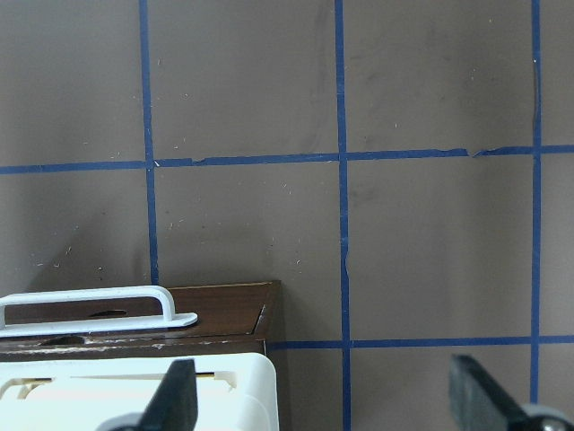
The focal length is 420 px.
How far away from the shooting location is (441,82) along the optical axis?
1.668ft

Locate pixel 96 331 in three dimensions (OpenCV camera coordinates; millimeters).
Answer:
(-178, 107, 387)

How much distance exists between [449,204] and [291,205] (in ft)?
0.647

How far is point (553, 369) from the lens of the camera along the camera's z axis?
52.5 cm

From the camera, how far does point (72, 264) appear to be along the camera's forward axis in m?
0.540

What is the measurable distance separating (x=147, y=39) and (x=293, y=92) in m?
0.194

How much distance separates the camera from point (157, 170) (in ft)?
1.735

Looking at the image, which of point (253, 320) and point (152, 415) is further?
point (253, 320)

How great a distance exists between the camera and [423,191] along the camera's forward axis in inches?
20.40

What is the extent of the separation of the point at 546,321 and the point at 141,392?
19.22 inches

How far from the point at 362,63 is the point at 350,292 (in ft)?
0.934

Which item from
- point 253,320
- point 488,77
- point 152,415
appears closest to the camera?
point 152,415

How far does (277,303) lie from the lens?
0.534 meters

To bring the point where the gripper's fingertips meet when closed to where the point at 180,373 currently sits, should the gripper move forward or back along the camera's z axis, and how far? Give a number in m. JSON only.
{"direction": "back", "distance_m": 0.027}

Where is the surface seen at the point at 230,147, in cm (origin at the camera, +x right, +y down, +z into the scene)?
(-7.3, -8.7, 52.4)

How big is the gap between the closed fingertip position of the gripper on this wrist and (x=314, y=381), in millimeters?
408

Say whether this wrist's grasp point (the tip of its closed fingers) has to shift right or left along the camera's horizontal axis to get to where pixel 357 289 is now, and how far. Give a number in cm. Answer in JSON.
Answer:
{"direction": "right", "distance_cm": 7.5}

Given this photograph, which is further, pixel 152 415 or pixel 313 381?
pixel 313 381

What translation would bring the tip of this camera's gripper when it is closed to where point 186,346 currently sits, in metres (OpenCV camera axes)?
(-0.091, 0.043, 0.165)

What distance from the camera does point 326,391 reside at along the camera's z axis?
0.538m

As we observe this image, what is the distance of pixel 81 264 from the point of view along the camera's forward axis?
54.0 centimetres

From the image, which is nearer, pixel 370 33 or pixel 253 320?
pixel 253 320

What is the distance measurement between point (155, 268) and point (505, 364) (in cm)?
46.2

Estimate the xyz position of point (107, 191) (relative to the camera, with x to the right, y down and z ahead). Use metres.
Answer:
(-0.231, -0.032, 0.533)

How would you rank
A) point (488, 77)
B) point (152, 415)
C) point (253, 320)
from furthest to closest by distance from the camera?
point (488, 77) > point (253, 320) > point (152, 415)

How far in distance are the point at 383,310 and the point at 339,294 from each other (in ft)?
0.195

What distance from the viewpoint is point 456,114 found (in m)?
0.510
